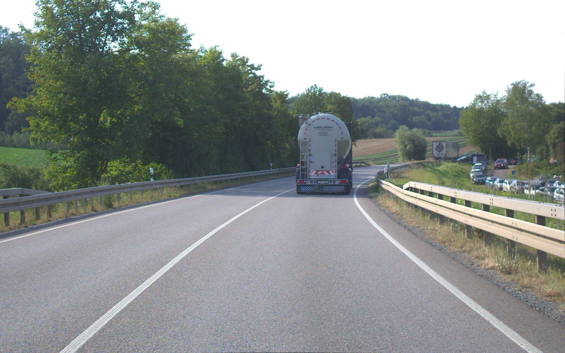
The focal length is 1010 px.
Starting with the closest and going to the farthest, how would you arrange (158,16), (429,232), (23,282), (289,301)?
(289,301)
(23,282)
(429,232)
(158,16)

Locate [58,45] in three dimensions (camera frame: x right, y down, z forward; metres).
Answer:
(-12.62, -7.17, 57.24)

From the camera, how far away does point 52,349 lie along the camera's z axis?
781 cm

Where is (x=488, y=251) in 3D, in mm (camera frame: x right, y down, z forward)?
(3372, 1262, 16392)

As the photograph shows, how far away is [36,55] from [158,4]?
7.59m

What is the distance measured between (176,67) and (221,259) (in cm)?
4006

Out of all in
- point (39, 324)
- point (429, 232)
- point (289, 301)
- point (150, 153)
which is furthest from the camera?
point (150, 153)

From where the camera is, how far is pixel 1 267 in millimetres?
13754

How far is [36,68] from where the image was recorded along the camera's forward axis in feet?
187

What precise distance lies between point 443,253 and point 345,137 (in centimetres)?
2992

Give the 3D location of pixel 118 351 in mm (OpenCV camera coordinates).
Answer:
(-1256, 1369, 7796)

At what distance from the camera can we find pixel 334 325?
9.08 meters

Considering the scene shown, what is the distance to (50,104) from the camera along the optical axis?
55.8 m

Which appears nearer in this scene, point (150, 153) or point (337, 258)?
point (337, 258)

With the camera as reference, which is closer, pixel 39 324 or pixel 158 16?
pixel 39 324

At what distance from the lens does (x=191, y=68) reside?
62951 millimetres

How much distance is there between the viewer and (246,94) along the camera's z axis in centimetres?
7328

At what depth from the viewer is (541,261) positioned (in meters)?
14.7

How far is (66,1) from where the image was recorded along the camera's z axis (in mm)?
57303

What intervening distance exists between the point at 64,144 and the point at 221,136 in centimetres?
1858

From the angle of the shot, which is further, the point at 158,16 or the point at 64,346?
the point at 158,16

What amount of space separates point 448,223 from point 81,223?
8478 millimetres

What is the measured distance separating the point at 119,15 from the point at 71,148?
798 cm
